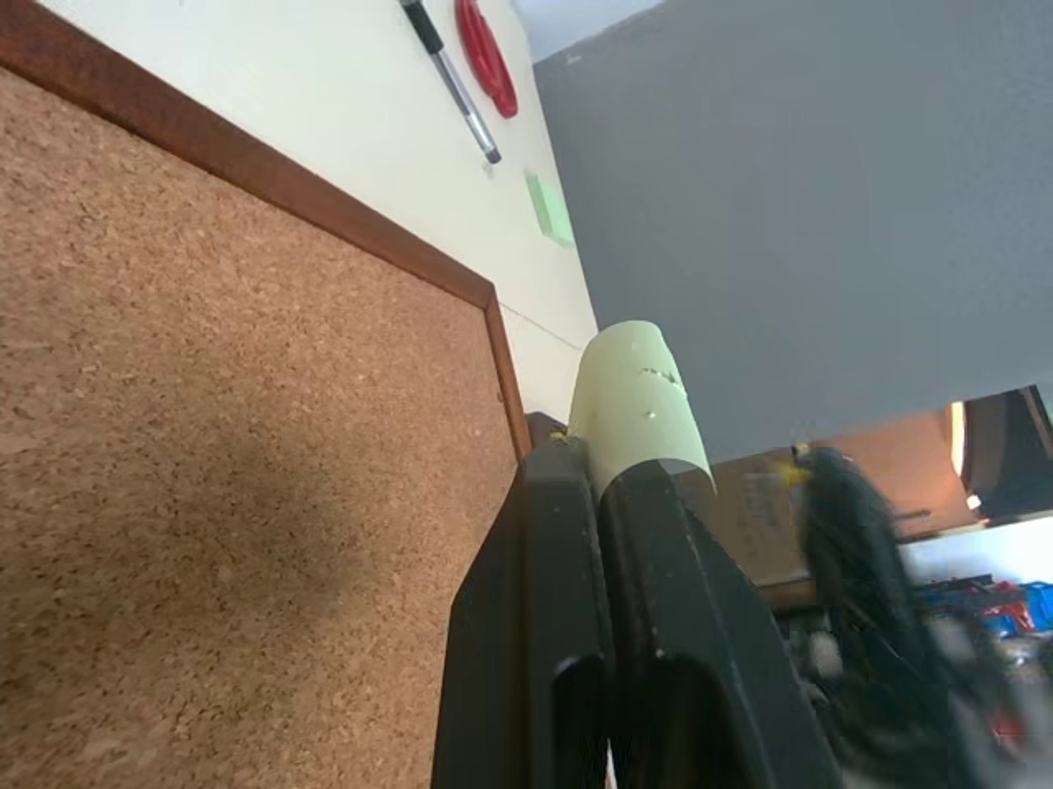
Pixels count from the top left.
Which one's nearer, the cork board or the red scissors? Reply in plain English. Depth-wise, of the cork board and the red scissors, the nearer is the cork board.
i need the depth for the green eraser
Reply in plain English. The distance between the lens and the green eraser is 56.3 centimetres.
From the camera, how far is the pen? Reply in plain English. The picture puts the pen at a depth of 37.7 centimetres.
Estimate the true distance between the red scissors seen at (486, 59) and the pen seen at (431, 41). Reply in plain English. Measured point to point, the red scissors seen at (486, 59) and the pen seen at (431, 41) are 12.3 centimetres apart.
